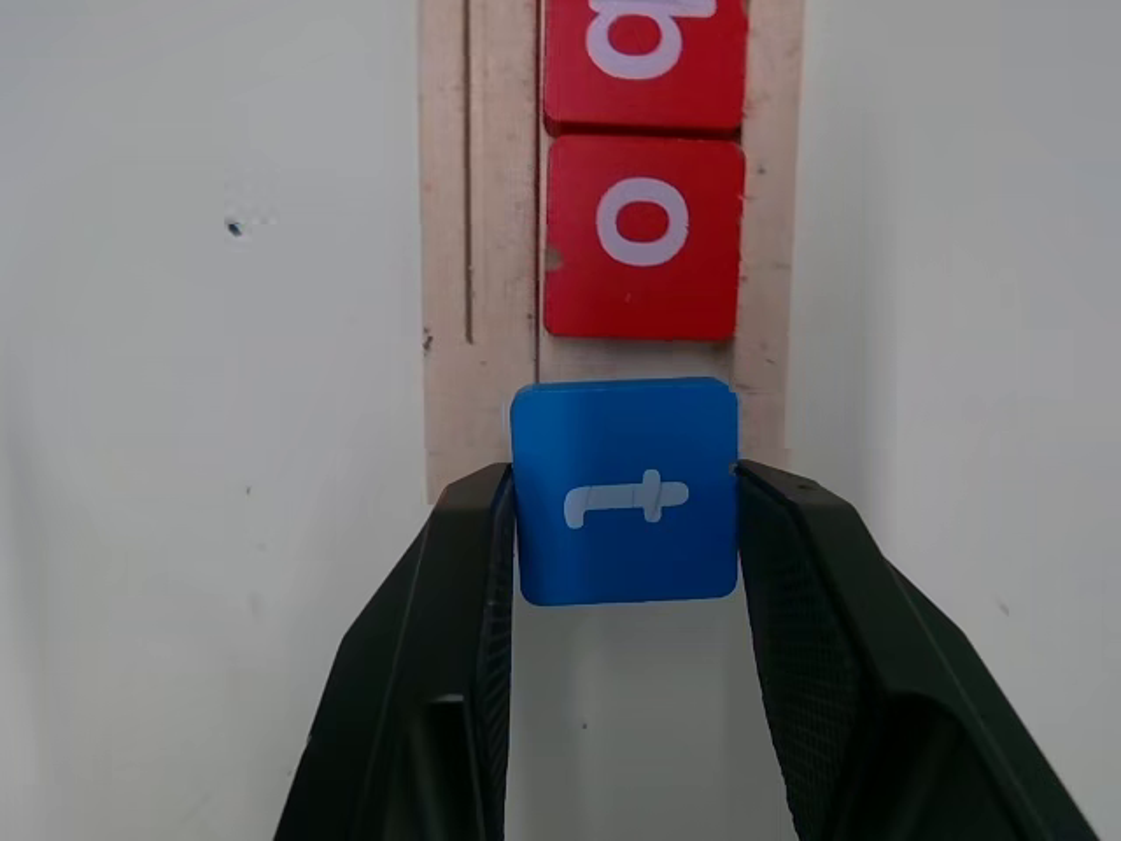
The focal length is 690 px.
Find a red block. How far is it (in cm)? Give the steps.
Location: (643, 209)
Endpoints: (640, 337), (647, 139)
Span in the image = √((647 − 640)² + (337 − 139)²) = 198 px
True span ≈ 3.1 cm
Distance from the camera = focal length × true span / span in the image = 690 × 3.1 / 198 = 10.8 cm
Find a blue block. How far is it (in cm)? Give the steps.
Location: (624, 482)
Endpoints: (623, 383), (631, 602)
Span in the image = √((631 − 623)² + (602 − 383)²) = 219 px
True span ≈ 3.0 cm
Distance from the camera = focal length × true span / span in the image = 690 × 3.0 / 219 = 9.5 cm
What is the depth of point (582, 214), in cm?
10.8
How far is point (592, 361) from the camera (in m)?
0.120
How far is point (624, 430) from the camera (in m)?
0.094
